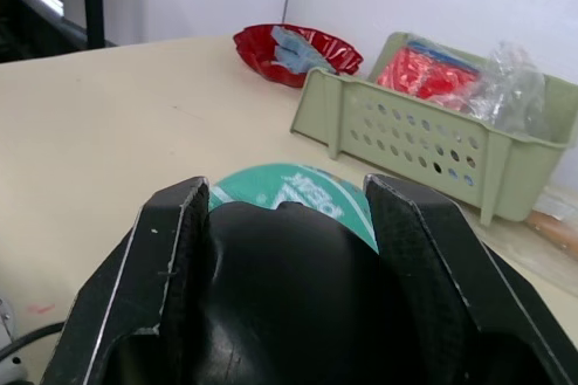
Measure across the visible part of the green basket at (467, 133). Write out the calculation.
Physical span ~ 28.9 cm
Edges: (306, 80), (557, 163)
Span in the image = sqrt((557 - 306)**2 + (163 - 80)**2) = 264 px
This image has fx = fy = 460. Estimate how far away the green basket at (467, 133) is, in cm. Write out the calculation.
Depth = focal length * physical span / span in the image = 460 * 28.9 / 264 = 50.4 cm
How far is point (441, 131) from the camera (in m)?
0.500
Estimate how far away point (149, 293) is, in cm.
6.1
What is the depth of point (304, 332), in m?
0.067
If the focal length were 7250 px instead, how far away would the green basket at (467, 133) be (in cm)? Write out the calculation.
Depth = focal length * physical span / span in the image = 7250 * 28.9 / 264 = 793.7 cm
